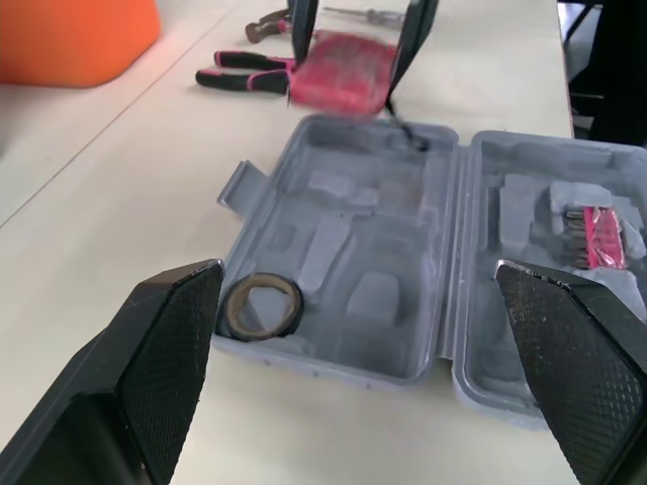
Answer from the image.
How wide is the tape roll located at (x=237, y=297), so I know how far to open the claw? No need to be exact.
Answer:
About 42 millimeters
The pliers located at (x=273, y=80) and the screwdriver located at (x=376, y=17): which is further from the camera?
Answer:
The screwdriver
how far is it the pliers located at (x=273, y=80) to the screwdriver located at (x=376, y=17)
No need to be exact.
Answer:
About 173 millimeters
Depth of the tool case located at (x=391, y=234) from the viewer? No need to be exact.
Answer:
About 248 millimeters
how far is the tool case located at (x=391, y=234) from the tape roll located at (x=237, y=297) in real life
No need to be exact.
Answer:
About 101 millimeters
